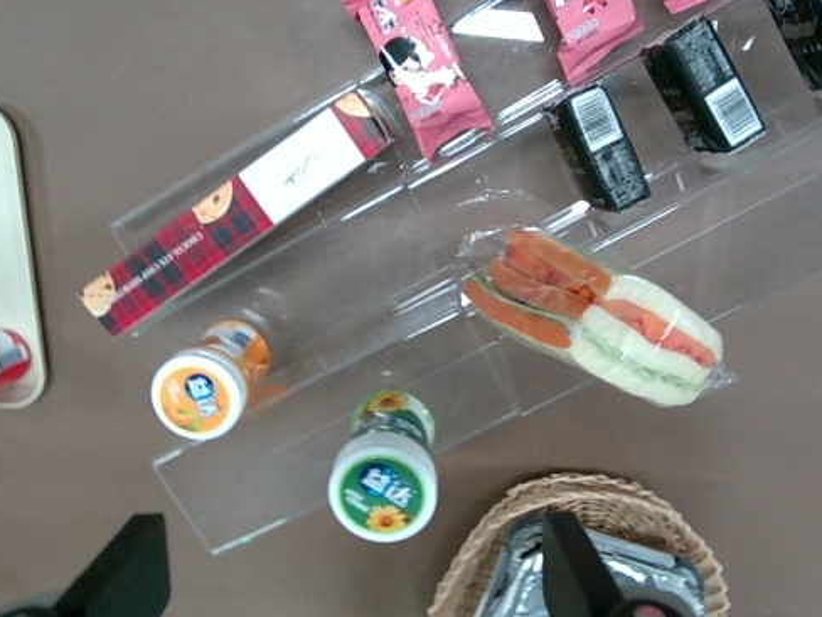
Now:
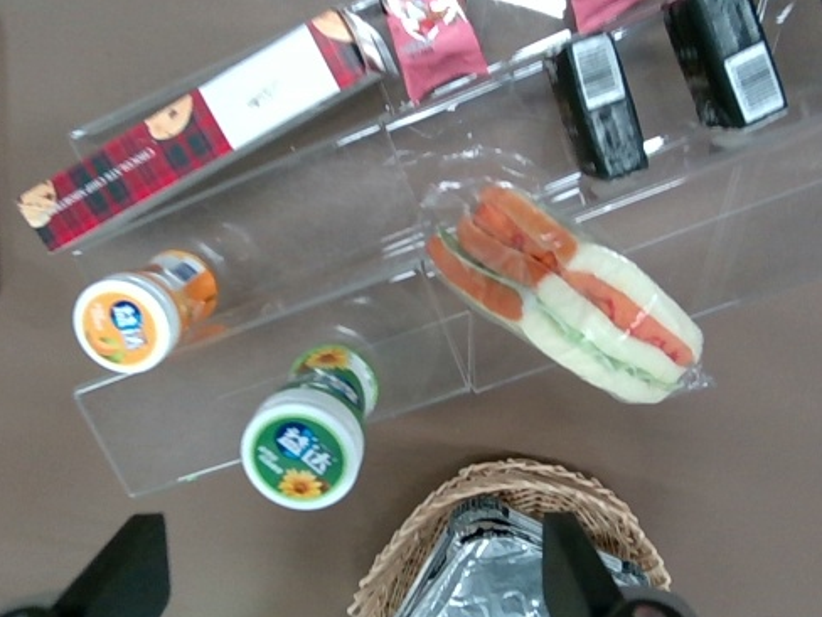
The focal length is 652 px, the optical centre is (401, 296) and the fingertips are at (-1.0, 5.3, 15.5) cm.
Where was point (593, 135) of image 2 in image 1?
[599, 174]
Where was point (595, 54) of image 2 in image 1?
[592, 105]
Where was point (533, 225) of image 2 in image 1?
[566, 263]
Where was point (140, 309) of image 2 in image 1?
[212, 379]
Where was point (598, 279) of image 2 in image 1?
[630, 303]
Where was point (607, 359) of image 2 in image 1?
[644, 371]
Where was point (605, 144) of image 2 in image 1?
[610, 180]
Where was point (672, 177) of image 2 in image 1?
[674, 201]
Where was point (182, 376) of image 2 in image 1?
[251, 436]
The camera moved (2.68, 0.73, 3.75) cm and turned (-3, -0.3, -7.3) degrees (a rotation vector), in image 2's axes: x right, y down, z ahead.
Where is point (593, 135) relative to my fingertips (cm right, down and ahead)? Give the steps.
Match in image 1: (599, 174)
Lens distortion: small
With the camera's turn undone = (599, 174) rotated by (3, 0.3, 7.3) degrees = (621, 165)
Parallax in y = 165 − 135 = 30 px
Pixels from centre = 165 − 296 = -131 px
Depth = (focal length × move down − pixels from centre × move ahead) / parallax = (652 × 0.73 − (-131) × 3.75) / 30 = (475.96 − (-491.25)) / 30 = 967.21 / 30 = 32.2 cm
Right of the camera = (x − centre x) × depth / focal length = (593 − 401) × 32.2 / 652 = 9.5 cm
Down from the camera = (y − centre y) × depth / focal length = (135 − 296) × 32.2 / 652 = -8.0 cm
Offset = (right, down, depth) − fingertips = (9.5, -8.0, 32.2) − (-1.0, 5.3, 15.5) = (10.5, -13.3, 16.7) cm
Would closing now pinch that exact spot? no
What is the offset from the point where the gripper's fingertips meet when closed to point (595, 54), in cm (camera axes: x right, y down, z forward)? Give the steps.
Match in image 1: (592, 105)
Lens distortion: small
With the camera's turn undone = (592, 105) rotated by (3, 0.3, 7.3) degrees = (624, 94)
Parallax in y = 94 − 54 = 40 px
Pixels from centre = 94 − 296 = -202 px
Depth = (focal length × move down − pixels from centre × move ahead) / parallax = (652 × 0.73 − (-202) × 3.75) / 40 = (475.96 − (-757.5)) / 40 = 1233.46 / 40 = 30.8 cm
Right of the camera = (x − centre x) × depth / focal length = (595 − 401) × 30.8 / 652 = 9.2 cm
Down from the camera = (y − centre y) × depth / focal length = (54 − 296) × 30.8 / 652 = -11.4 cm
Offset = (right, down, depth) − fingertips = (9.2, -11.4, 30.8) − (-1.0, 5.3, 15.5) = (10.2, -16.7, 15.3) cm
Would closing now pinch that exact spot? no
